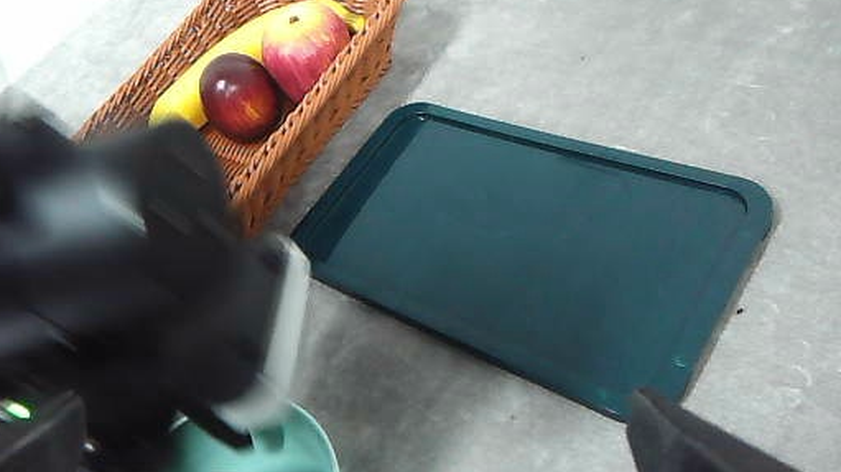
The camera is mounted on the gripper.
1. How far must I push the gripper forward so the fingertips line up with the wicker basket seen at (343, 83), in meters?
approx. 0.44 meters
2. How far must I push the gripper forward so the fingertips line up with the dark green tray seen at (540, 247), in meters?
approx. 0.31 meters
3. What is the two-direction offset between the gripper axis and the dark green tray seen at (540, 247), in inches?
4 inches to the right, 4 inches down
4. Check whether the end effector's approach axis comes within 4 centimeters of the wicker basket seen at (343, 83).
yes
